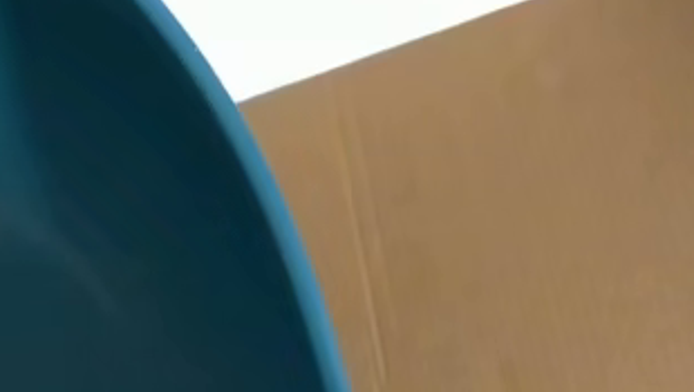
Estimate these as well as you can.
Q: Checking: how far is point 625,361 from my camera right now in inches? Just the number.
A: 14.2
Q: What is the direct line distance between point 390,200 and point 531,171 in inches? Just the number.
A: 3.2
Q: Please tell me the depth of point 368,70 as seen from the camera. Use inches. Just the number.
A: 17.5
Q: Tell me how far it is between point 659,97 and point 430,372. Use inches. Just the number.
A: 7.5
